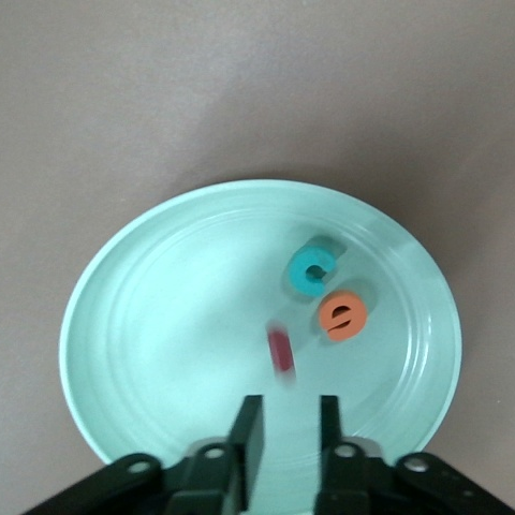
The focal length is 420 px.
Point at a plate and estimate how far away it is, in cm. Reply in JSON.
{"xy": [174, 305], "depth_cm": 20.7}
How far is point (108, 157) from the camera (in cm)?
19.0
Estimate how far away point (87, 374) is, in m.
0.203
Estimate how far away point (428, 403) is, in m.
0.227
